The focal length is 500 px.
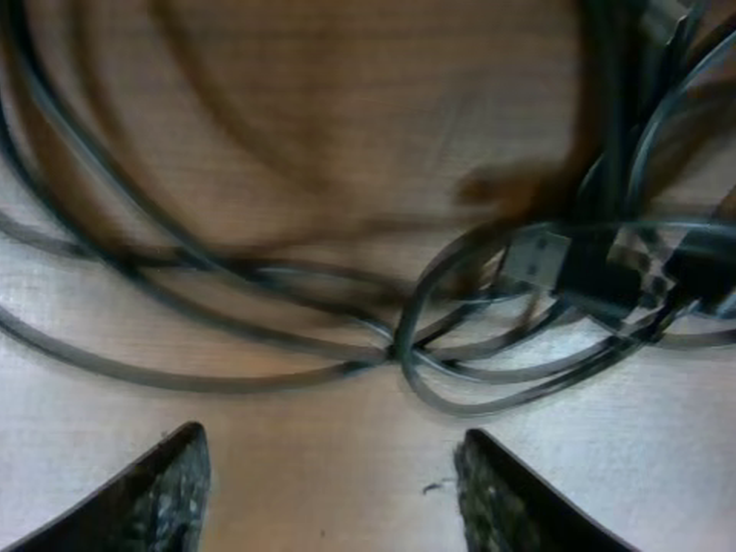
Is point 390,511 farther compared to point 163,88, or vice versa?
point 390,511

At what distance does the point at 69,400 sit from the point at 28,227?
58 mm

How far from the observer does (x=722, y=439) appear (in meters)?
0.177

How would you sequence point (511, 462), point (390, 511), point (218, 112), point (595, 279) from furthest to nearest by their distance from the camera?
point (390, 511) → point (595, 279) → point (218, 112) → point (511, 462)

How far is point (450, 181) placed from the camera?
0.115 m

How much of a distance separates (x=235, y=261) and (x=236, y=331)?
0.073ft

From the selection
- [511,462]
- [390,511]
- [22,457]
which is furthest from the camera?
[390,511]

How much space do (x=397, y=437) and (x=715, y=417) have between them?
0.351 ft

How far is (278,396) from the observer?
148mm

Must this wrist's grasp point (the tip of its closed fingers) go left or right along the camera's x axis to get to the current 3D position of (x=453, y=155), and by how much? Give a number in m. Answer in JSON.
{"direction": "right", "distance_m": 0.024}

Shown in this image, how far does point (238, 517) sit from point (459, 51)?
0.170 meters

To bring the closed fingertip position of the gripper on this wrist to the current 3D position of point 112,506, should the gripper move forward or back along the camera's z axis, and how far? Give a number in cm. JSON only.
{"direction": "back", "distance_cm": 3.4}

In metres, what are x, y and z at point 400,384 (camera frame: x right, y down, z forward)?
(0.010, 0.032, 0.150)

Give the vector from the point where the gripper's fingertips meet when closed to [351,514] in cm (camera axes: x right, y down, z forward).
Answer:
(-0.1, 5.5, 9.0)

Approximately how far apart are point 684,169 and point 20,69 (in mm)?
145

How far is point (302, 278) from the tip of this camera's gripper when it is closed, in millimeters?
47

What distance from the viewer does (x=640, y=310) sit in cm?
14.1

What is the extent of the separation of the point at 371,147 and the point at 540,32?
0.040 meters

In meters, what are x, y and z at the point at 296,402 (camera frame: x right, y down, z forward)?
(-0.022, 0.038, 0.150)

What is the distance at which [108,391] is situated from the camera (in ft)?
0.463

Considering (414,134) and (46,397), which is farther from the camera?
(46,397)

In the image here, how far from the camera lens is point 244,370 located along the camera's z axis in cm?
14.1

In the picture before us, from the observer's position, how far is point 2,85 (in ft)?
0.311

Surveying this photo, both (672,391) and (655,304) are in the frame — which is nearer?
(655,304)

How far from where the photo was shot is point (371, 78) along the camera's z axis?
0.332ft

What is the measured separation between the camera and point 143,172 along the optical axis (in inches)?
4.23

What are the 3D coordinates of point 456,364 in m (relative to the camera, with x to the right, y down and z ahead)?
(0.026, 0.026, 0.147)
